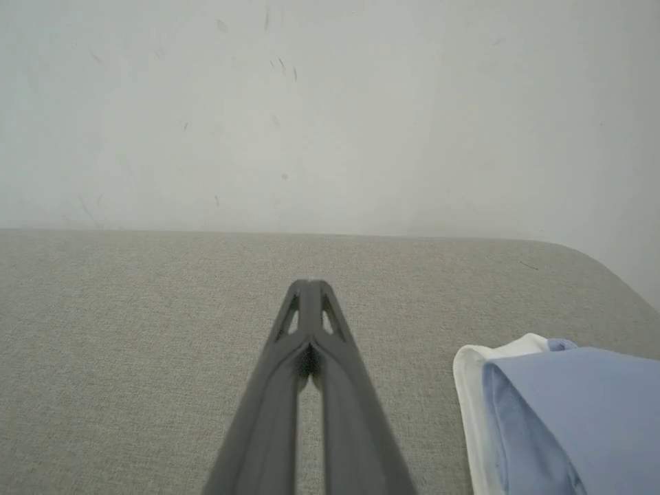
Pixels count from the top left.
Of the pair the point at (646, 426) and the point at (477, 152), the one farther out is the point at (477, 152).
The z-distance from the camera to the garment located at (616, 420) is 0.175 meters.
The point at (413, 372) is at a depth of 0.251 meters.
The point at (342, 135) lies at roughly 0.528 meters from the camera.
